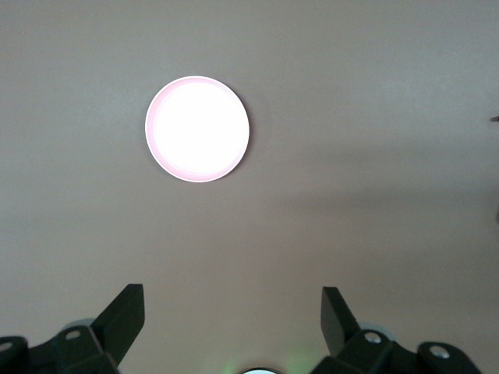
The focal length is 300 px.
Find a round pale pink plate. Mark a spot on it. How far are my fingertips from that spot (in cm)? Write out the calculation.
Where the fingertips would meet: pixel (232, 304), depth ~ 16.4 cm
Round pale pink plate: pixel (198, 129), depth ~ 58.7 cm
Ahead = object depth - fingertip depth = 58.7 - 16.4 = 42.3 cm
Right of the fingertips ~ -9.4 cm
Down from the fingertips ~ -18.0 cm
Total distance = sqrt(ahead**2 + right**2 + down**2) = sqrt(42.3**2 + (-9.4)**2 + (-18.0)**2) = 46.9 cm
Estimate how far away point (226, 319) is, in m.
0.682
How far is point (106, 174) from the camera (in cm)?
61.8
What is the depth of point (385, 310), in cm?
66.6
